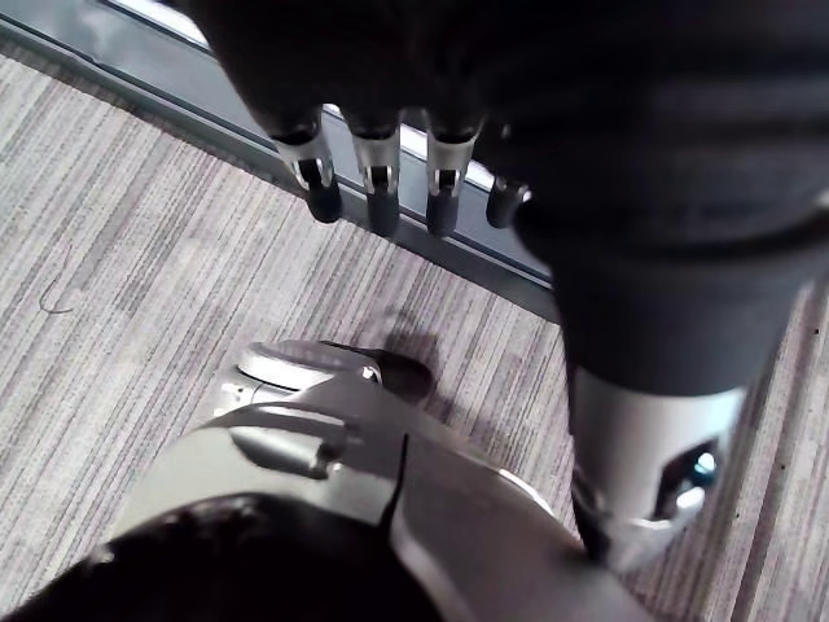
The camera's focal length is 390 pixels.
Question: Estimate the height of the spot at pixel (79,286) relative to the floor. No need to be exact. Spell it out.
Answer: zero centimetres

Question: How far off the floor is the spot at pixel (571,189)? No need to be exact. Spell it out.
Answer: fifty-one centimetres

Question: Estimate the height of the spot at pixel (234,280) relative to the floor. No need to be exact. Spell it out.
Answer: zero centimetres

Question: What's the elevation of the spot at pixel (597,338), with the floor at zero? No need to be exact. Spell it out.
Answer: fifty centimetres

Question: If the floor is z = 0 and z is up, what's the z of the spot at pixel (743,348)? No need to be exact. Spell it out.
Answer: fifty-one centimetres

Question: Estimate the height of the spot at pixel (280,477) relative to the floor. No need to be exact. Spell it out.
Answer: forty-seven centimetres

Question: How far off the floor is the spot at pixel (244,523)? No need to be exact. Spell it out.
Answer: forty-eight centimetres

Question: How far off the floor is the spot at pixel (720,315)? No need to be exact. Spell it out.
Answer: fifty-one centimetres

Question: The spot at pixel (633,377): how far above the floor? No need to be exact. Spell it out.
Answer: fifty centimetres

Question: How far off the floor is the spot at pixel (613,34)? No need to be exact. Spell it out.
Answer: fifty-two centimetres

